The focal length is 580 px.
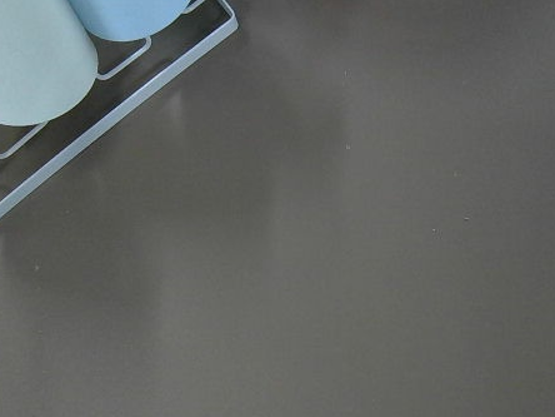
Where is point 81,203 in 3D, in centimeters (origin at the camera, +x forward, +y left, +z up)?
(40.2, 13.2, 0.3)

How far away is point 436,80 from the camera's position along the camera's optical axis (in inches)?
15.35

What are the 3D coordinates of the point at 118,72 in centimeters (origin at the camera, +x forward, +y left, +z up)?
(41.5, 11.0, 9.4)

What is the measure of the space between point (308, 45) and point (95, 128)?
6.08 inches

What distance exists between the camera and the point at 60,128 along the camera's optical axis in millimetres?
412

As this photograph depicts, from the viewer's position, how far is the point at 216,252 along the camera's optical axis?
1.259ft

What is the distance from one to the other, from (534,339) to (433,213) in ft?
0.328

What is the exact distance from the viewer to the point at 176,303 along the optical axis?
1.245ft

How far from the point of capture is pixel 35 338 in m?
0.386

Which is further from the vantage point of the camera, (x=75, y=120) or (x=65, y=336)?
(x=75, y=120)

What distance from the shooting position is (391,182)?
380 mm

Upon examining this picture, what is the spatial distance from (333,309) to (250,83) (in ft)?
0.537

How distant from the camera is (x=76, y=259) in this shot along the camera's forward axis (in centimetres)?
39.4

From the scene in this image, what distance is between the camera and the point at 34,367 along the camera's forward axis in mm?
382

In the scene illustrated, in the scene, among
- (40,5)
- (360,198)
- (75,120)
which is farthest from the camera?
(75,120)

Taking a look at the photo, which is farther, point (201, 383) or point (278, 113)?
point (278, 113)

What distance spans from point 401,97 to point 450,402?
0.655 ft

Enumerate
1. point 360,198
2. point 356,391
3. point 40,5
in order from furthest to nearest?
point 360,198, point 356,391, point 40,5

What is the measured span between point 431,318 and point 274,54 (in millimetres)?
206

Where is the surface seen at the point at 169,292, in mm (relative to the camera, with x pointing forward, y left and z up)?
(382, 71, -55)

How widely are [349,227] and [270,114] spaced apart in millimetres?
94

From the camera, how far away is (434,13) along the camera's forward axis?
1.312 ft
